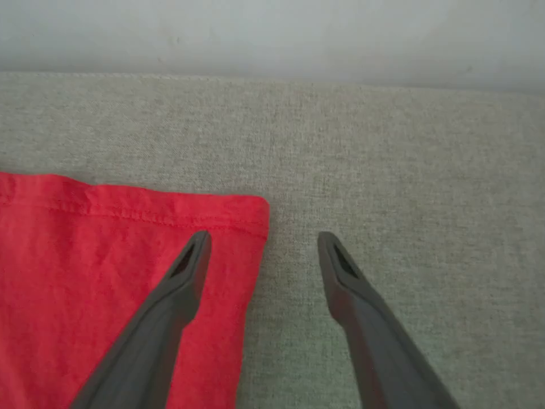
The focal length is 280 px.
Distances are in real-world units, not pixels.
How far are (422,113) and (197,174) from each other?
150 millimetres

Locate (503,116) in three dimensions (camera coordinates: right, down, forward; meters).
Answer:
(0.156, -0.060, 0.189)

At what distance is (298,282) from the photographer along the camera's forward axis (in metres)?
0.14

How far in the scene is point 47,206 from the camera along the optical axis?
0.15 metres

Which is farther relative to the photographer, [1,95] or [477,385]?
[1,95]

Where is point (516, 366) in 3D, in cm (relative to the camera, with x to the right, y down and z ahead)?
(11.8, 7.8, 13.3)

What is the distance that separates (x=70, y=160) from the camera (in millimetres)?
164

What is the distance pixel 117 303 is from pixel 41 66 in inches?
11.66

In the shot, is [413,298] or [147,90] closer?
[413,298]

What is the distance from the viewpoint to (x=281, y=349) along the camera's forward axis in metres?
0.13

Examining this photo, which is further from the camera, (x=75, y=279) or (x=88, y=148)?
(x=88, y=148)

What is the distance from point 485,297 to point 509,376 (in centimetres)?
3.7

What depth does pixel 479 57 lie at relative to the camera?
0.25m

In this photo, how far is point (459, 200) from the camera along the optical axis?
16.1 cm

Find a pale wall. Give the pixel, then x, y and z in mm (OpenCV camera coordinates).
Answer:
(267, 34), at (-5, -145, 236)

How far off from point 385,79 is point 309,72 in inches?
3.02

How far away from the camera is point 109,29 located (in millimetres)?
235

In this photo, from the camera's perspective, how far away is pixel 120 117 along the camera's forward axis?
0.585ft
